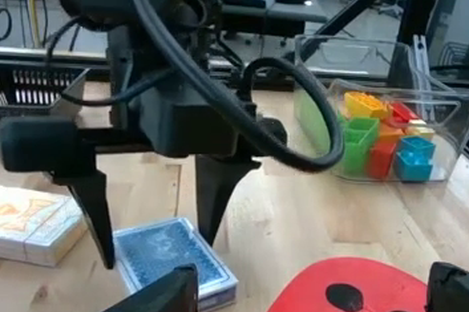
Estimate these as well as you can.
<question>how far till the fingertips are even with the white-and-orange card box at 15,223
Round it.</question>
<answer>about 8in</answer>
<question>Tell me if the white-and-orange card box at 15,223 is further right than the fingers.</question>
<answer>no</answer>
